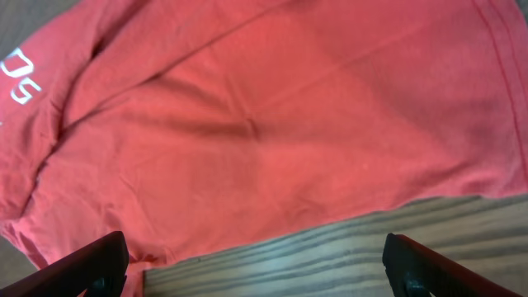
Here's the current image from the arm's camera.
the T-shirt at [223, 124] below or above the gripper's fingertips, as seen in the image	above
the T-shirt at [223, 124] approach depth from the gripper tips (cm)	14.3
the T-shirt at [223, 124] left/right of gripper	left
